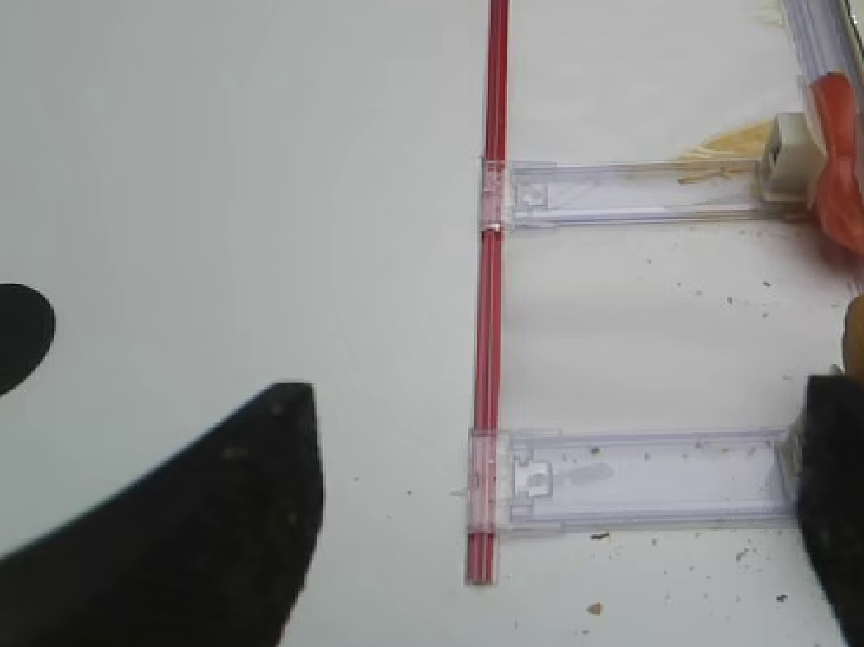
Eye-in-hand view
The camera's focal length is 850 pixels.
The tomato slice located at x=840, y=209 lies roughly 26.7 cm from the fingertips.
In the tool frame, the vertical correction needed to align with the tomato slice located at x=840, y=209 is 4.7 cm down.
